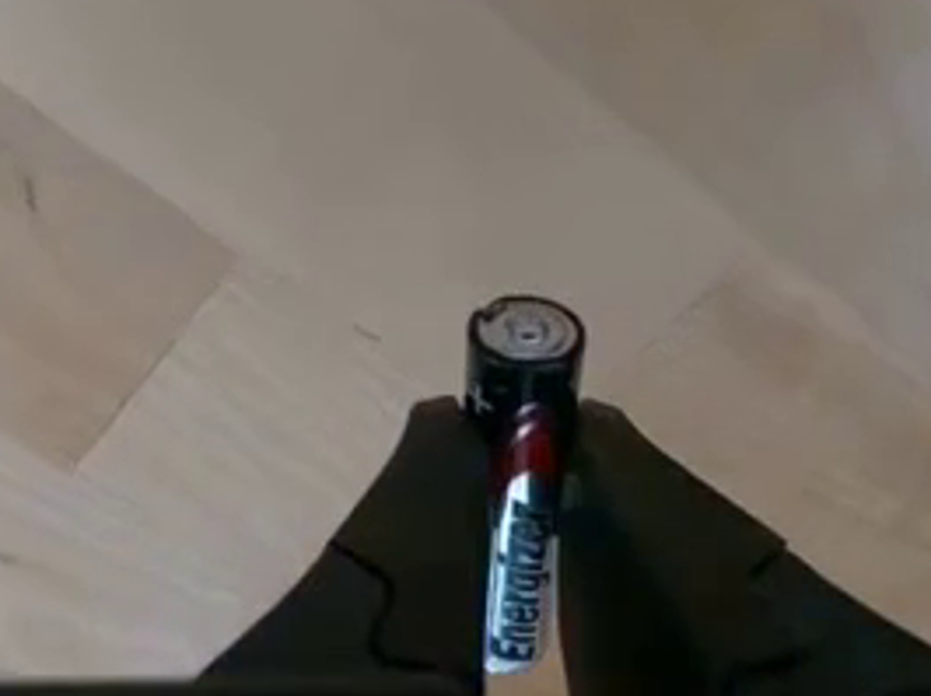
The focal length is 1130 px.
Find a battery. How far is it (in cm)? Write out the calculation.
Location: (523, 334)
Edge pixels: (507, 674), (527, 300)
Size in the image = sqrt((527 - 507)^2 + (674 - 300)^2) = 375 px
Physical size ≈ 3.2 cm
Distance from the camera = focal length * physical size / size in the image = 1130 * 3.2 / 375 = 9.6 cm
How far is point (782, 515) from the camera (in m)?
0.169
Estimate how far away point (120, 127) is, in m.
0.146
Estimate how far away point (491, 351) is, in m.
0.096
